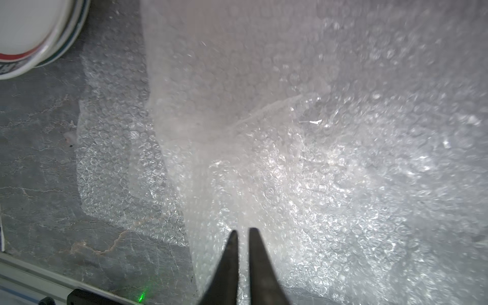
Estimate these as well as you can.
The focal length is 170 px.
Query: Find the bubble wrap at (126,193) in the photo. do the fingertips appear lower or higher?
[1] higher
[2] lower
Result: 2
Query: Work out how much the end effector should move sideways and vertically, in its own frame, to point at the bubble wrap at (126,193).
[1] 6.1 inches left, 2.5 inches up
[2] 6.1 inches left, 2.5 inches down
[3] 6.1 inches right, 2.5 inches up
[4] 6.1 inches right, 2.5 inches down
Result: 2
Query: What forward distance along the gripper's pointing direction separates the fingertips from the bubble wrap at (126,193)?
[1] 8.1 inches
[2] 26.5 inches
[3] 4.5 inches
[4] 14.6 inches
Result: 3
